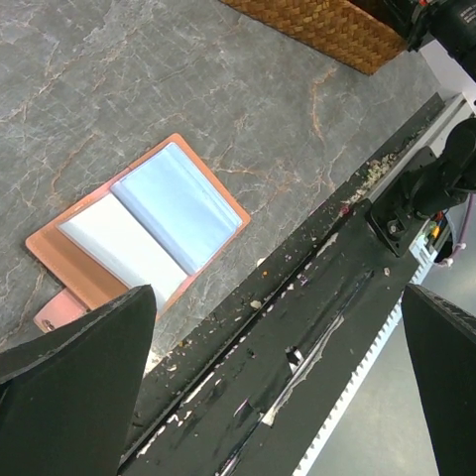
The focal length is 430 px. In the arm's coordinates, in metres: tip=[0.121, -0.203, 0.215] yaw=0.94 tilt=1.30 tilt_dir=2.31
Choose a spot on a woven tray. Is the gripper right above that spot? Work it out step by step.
Woven tray: at (327, 24)
Spot straight below the gripper: (117, 348)
Offset right in the image ≈ 0.179 m
Offset up in the image ≈ 0.374 m
Image right, in the arm's axes = (cos(yaw), sin(yaw)) = (cos(0.94), sin(0.94)) = (0.590, 0.808)
Image up, in the arm's axes = (-sin(yaw), cos(yaw)) = (-0.808, 0.590)
Move = offset right · image right + offset up · image up = 0.179 · (0.590, 0.808) + 0.374 · (-0.808, 0.590) = (-0.197, 0.365) m
Goal = tip + move = (0.121, -0.203) + (-0.197, 0.365) = (-0.076, 0.162) m
Length of the move = √((-0.197)² + 0.365²) = 0.415 m
Lined up (within 0.02 m)? 0.415 ≥ 0.02, so no
